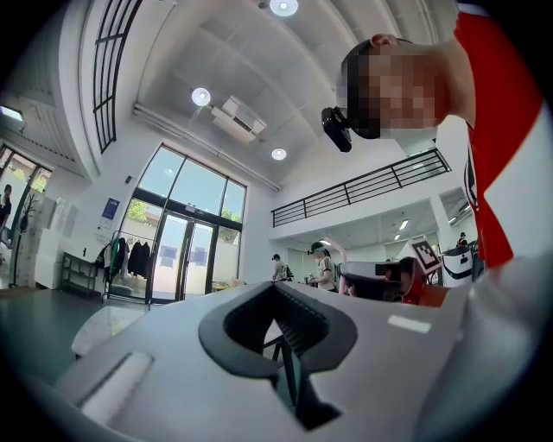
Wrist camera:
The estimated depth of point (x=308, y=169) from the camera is 15.9 feet.
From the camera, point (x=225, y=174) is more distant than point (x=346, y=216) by 3.6 feet.
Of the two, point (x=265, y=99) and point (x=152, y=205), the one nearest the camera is point (x=152, y=205).
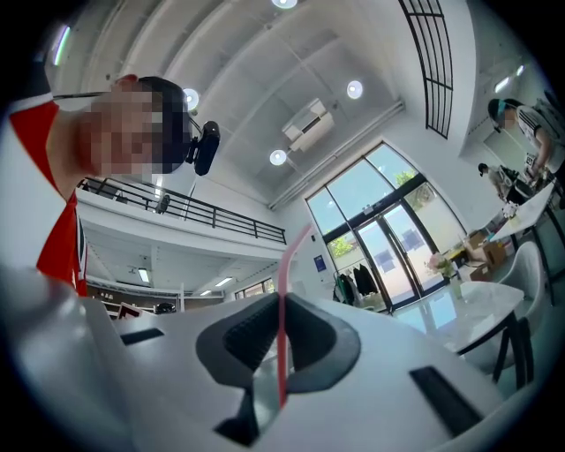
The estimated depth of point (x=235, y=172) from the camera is 14.8 feet.
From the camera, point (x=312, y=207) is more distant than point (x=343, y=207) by 2.4 feet.
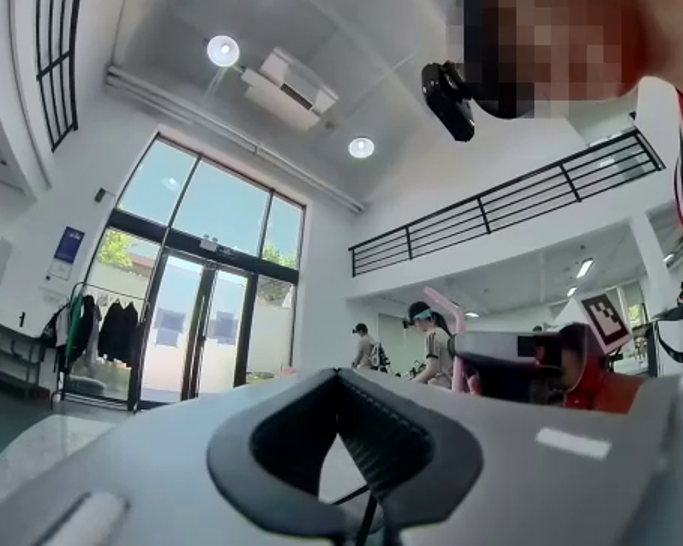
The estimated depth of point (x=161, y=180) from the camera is 9.6 feet.
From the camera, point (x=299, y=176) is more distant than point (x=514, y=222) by 4.9 feet.
